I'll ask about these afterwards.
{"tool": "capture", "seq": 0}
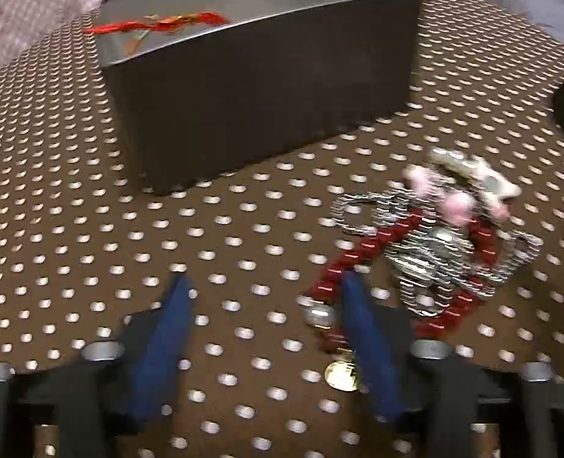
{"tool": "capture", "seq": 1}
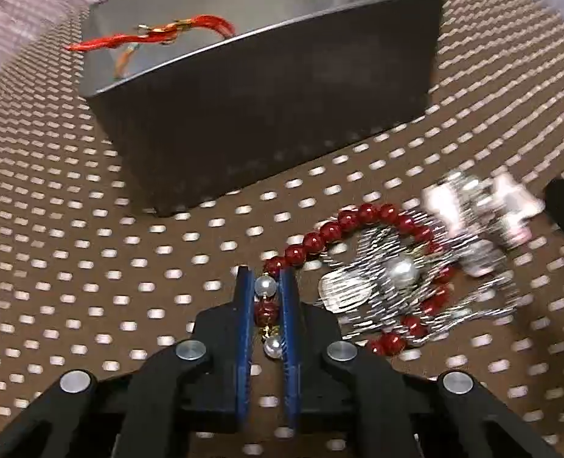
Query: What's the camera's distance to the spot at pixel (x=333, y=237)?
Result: 134 mm
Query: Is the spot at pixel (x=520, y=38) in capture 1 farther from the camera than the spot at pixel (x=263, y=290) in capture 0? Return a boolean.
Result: true
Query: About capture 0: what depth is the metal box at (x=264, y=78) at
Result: 135 mm
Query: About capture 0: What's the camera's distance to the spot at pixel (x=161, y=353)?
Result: 83 mm
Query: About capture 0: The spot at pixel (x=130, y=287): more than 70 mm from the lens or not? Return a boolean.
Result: true
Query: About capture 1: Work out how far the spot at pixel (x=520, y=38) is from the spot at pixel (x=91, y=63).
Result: 261 mm
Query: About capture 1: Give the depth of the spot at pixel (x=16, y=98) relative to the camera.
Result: 225 mm
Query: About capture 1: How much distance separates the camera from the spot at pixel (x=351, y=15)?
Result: 111 mm
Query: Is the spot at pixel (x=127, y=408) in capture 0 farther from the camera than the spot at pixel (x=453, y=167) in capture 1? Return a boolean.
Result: false
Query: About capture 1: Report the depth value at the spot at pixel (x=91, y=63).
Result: 112 mm
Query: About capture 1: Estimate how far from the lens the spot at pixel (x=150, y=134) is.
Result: 118 mm
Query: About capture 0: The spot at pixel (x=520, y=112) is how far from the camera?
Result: 180 mm
